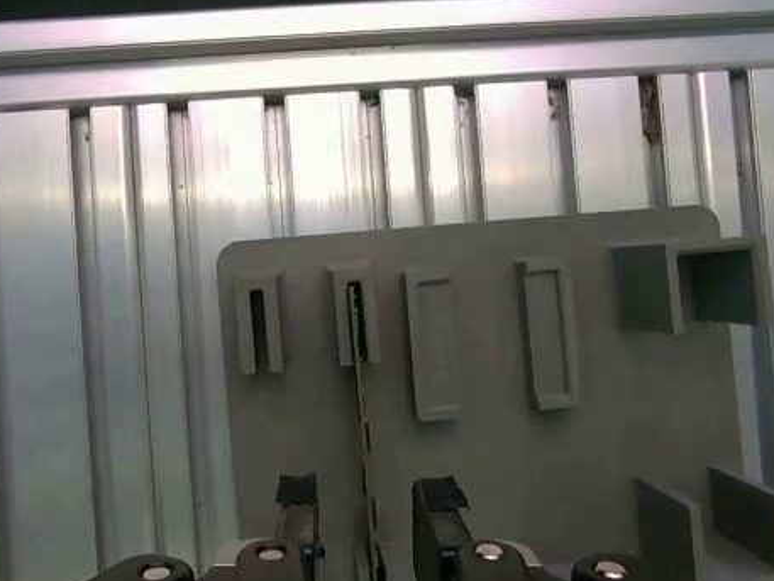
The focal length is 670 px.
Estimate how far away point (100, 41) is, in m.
0.27
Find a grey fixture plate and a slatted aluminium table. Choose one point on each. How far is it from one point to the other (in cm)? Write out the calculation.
Grey fixture plate: at (497, 476), depth ≈ 26.7 cm
Slatted aluminium table: at (41, 343), depth ≈ 27.0 cm
Difference across the image ≈ 19.1 cm
Depth difference = 27.0 - 26.7 = 0.3 cm
Distance = sqrt(difference across the image^2 + depth difference^2) = sqrt(19.1^2 + 0.3^2) = 19.1 cm
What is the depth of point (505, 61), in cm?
28.2
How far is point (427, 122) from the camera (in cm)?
28.0
